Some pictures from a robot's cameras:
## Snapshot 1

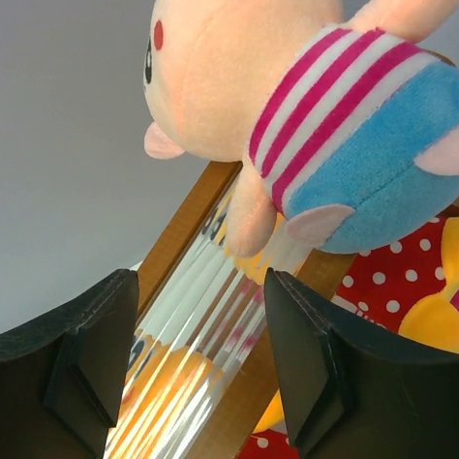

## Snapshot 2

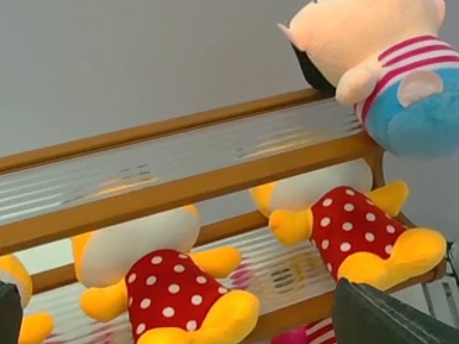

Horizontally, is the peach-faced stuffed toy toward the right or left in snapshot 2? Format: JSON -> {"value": "right"}
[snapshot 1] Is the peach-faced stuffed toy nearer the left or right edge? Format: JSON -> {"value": "right"}
